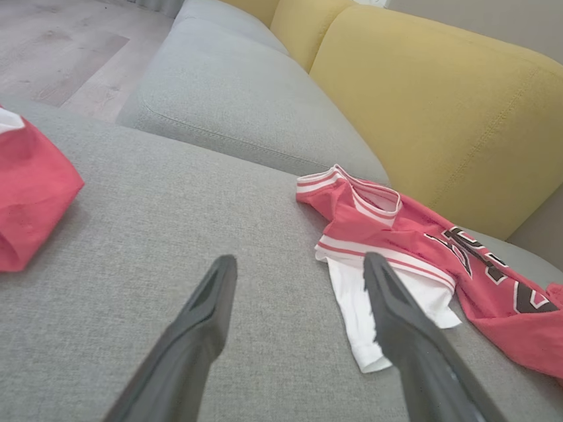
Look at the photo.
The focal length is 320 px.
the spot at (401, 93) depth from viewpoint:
84.3 cm
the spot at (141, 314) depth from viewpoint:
18.5 cm
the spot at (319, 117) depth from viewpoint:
76.3 cm
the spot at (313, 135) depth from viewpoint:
66.5 cm
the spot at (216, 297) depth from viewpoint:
8.8 cm
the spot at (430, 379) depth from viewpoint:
6.0 cm
